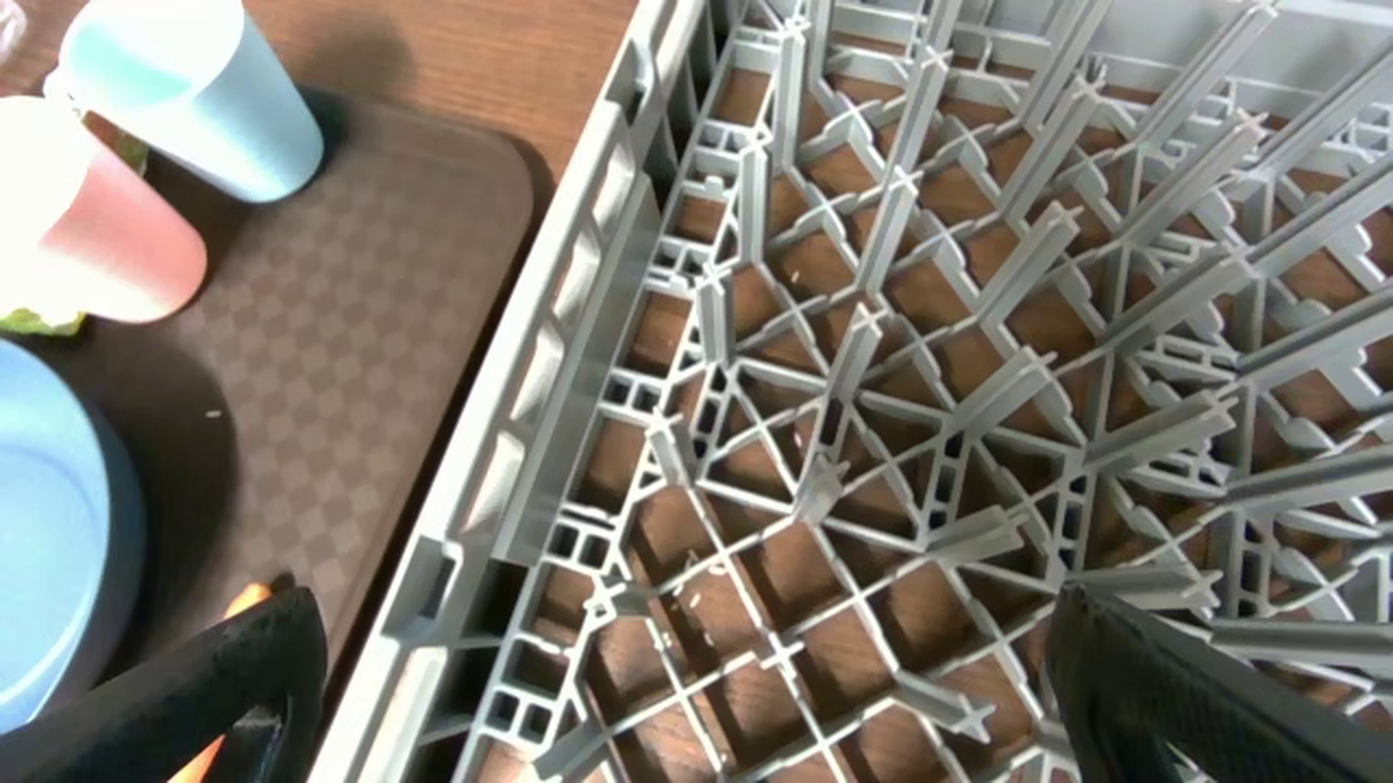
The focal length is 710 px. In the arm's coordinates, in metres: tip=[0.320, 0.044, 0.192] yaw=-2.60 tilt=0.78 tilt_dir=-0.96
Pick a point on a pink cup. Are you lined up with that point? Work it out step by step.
Pink cup: at (103, 253)
Where the gripper would land, going straight down: (726, 646)
Gap right in the picture ≈ -0.253 m
Gap up in the picture ≈ 0.149 m
Picture right, in the arm's axes = (cos(yaw), sin(yaw)) = (cos(-2.60), sin(-2.60)) = (-0.857, -0.516)
Picture up, in the arm's axes = (-sin(yaw), cos(yaw)) = (0.516, -0.857)
Move = gap right × picture right + gap up × picture up = -0.253 × (-0.857, -0.516) + 0.149 × (0.516, -0.857) = (0.294, 0.003) m
Target = tip + move = (0.320, 0.044) + (0.294, 0.003) = (0.614, 0.047) m
Distance to move = √(0.294² + 0.003²) = 0.294 m
Lined up (within 0.02 m)? 0.294 ≥ 0.02, so no
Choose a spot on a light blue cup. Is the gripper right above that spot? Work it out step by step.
Light blue cup: at (170, 66)
Where the gripper would land, going straight down: (726, 646)
Gap right in the picture ≈ -0.252 m
Gap up in the picture ≈ 0.248 m
Picture right, in the arm's axes = (cos(yaw), sin(yaw)) = (cos(-2.60), sin(-2.60)) = (-0.857, -0.516)
Picture up, in the arm's axes = (-sin(yaw), cos(yaw)) = (0.516, -0.857)
Move = gap right × picture right + gap up × picture up = -0.252 × (-0.857, -0.516) + 0.248 × (0.516, -0.857) = (0.344, -0.083) m
Target = tip + move = (0.320, 0.044) + (0.344, -0.083) = (0.664, -0.039) m
Distance to move = √(0.344² + (-0.083)²) = 0.354 m
Lined up (within 0.02 m)? 0.354 ≥ 0.02, so no
